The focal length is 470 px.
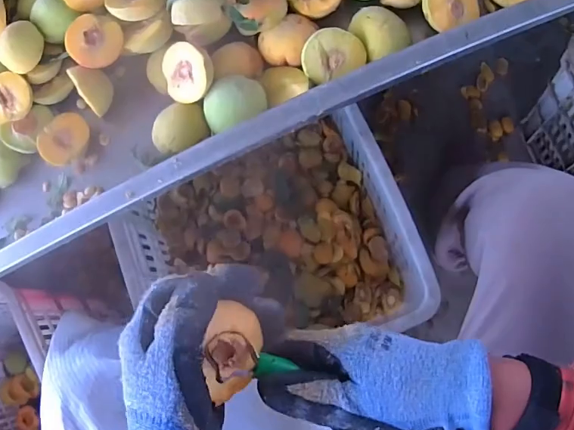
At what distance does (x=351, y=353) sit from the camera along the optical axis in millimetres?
250

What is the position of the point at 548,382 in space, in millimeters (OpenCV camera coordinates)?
(156, 89, 223)

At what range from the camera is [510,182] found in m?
0.409

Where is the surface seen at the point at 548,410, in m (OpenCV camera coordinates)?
(0.150, 0.100, 0.209)

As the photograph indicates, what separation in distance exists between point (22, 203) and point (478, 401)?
49.7 centimetres

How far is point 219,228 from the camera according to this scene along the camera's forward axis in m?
0.685

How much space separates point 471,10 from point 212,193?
0.463m

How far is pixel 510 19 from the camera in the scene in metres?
0.380

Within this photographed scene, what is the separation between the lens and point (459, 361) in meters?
0.240

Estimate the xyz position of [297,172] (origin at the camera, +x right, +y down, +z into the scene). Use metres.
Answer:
(0.017, -0.064, 0.697)

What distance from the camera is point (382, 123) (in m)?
0.842

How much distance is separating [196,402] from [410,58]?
1.078ft

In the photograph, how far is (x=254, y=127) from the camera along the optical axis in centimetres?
39.7

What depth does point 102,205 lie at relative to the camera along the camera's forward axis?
16.03 inches

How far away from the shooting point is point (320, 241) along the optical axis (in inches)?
26.06

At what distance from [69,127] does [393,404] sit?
41.7 cm
